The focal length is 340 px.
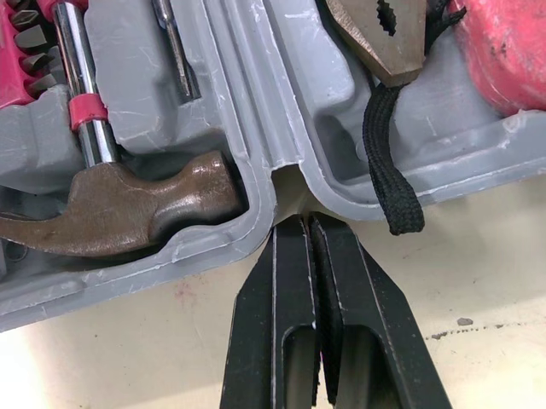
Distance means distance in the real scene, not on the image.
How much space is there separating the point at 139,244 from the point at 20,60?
0.239ft

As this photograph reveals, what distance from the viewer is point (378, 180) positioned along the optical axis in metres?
0.08

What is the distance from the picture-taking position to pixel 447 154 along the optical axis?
0.277ft

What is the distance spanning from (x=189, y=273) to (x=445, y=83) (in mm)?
84

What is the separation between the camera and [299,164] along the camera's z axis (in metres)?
0.09

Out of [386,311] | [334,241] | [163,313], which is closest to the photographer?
[386,311]

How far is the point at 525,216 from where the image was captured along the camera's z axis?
91 millimetres

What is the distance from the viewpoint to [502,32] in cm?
7.7

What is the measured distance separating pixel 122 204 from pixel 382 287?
72mm

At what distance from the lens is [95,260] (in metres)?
0.10

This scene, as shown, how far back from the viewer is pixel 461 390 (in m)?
0.09

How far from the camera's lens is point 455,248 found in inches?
3.74

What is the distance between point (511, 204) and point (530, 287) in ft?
0.08

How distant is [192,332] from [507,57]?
0.12m

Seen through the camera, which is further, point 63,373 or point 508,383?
point 63,373

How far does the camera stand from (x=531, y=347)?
3.59 inches

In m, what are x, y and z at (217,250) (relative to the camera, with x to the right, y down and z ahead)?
(-0.014, 0.012, 0.086)

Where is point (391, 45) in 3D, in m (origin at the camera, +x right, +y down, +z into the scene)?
(0.030, -0.041, 0.085)

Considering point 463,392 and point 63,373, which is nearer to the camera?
point 463,392

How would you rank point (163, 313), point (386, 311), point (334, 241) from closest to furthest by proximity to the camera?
1. point (386, 311)
2. point (334, 241)
3. point (163, 313)

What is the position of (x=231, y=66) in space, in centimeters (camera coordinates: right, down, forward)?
(-1.1, -3.8, 9.1)

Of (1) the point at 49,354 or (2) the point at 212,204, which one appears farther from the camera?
(1) the point at 49,354
